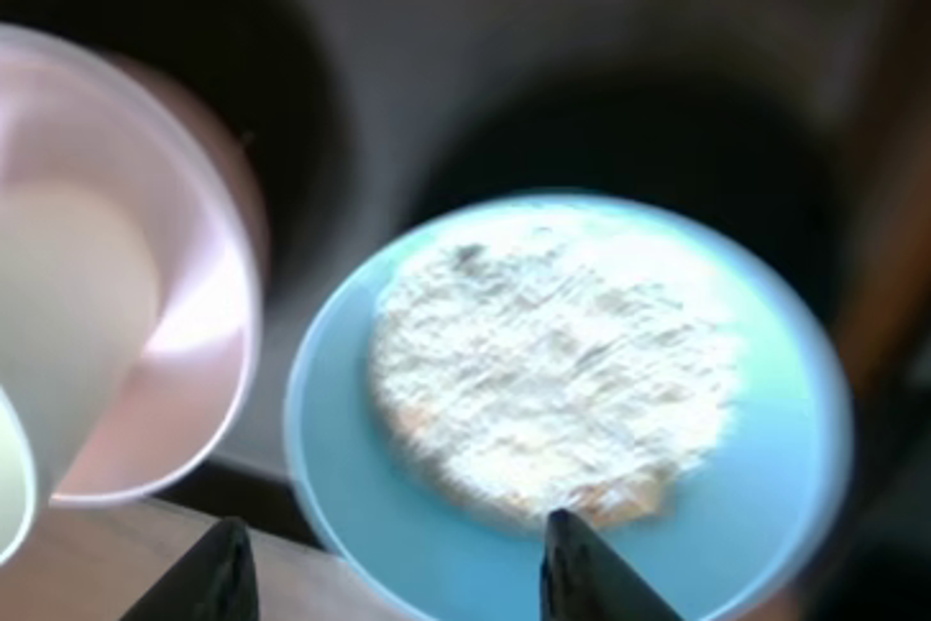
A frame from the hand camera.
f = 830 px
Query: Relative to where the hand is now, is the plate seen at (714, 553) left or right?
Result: Right, that's it.
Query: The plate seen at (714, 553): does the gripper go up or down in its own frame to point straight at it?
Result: It's down in the gripper's frame.
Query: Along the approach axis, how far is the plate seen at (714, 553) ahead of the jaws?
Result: 8 cm ahead.
